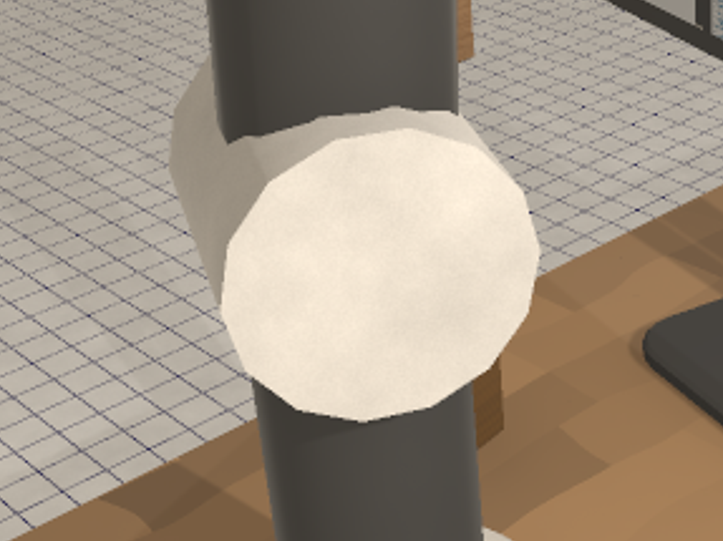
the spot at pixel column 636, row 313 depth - 0.771m
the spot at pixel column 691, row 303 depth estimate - 0.774m
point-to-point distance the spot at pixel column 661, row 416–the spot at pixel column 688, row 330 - 0.058m
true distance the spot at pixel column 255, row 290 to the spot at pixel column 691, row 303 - 0.397m
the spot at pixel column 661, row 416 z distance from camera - 0.692m
